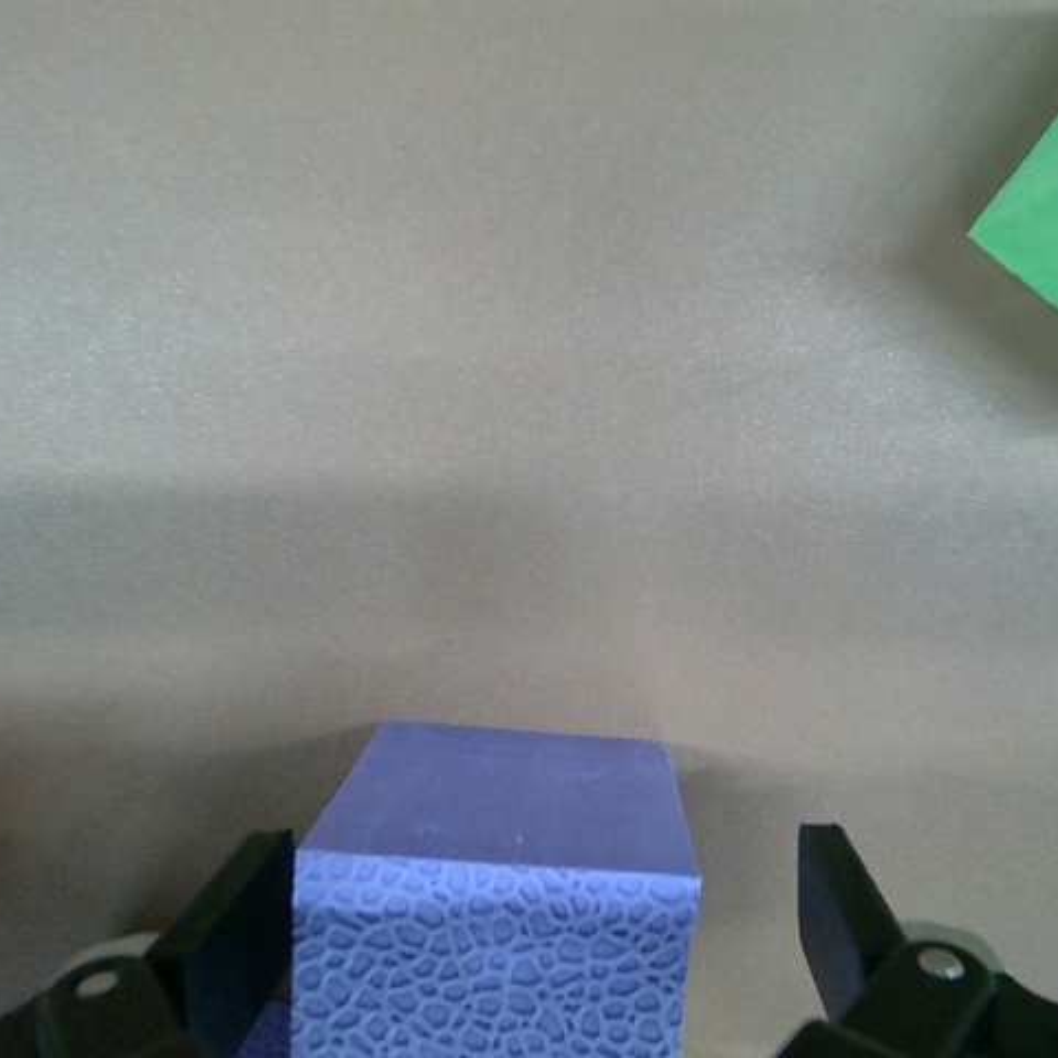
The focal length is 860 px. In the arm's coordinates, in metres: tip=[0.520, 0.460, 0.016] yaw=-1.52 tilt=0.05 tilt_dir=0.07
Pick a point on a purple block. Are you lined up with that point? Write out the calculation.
Purple block: pixel (499, 882)
Going straight down, the gripper lands at: (548, 843)
Gap right in the image ≈ -0.004 m
Gap up in the image ≈ 0.014 m (as if seen from straight overhead; perspective puts the point's pixel below the landing spot)
Image right, in the arm's axes = (cos(yaw), sin(yaw)) = (cos(-1.52), sin(-1.52)) = (0.051, -0.999)
Image up, in the arm's axes = (-sin(yaw), cos(yaw)) = (0.999, 0.051)
Move = gap right · image right + gap up · image up = -0.004 · (0.051, -0.999) + 0.014 · (0.999, 0.051) = (0.014, 0.005) m
Goal = tip + move = (0.520, 0.460) + (0.014, 0.005) = (0.534, 0.465) m
Length of the move = √(0.014² + 0.005²) = 0.015 m
Lined up (within 0.02 m)? 0.015 < 0.02, so yes
